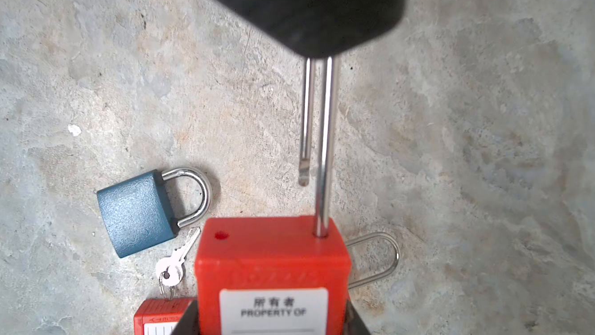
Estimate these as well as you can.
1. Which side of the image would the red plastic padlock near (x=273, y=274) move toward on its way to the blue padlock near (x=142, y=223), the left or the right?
Left.
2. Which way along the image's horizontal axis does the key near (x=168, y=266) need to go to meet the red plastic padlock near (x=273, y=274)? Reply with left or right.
Right.
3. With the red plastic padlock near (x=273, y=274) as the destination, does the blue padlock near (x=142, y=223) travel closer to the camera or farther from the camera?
Closer.
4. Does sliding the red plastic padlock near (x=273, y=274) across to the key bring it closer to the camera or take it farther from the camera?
Farther.
